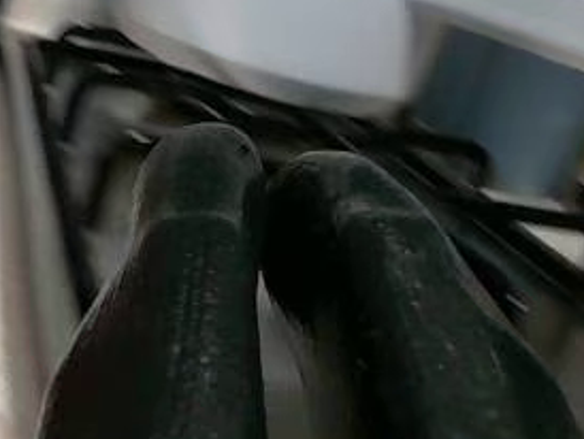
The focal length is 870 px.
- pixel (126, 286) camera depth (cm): 7.0
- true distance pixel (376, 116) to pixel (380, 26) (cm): 6.0
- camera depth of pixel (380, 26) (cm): 42.1
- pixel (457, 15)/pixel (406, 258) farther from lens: pixel (457, 15)
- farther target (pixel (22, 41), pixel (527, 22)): pixel (22, 41)
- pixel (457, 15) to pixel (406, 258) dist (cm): 36.1
